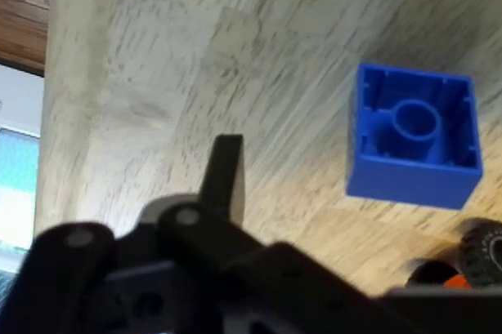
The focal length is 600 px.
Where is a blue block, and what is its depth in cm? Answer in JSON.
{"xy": [414, 183], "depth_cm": 14.9}
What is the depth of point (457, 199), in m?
0.153
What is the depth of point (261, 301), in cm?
8.7
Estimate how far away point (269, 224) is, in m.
0.250
